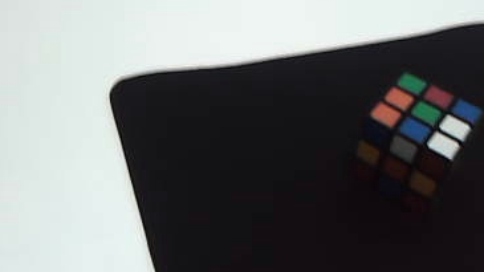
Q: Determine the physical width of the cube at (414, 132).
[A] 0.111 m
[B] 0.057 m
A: B
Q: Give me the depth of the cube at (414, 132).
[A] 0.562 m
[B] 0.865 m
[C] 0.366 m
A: C
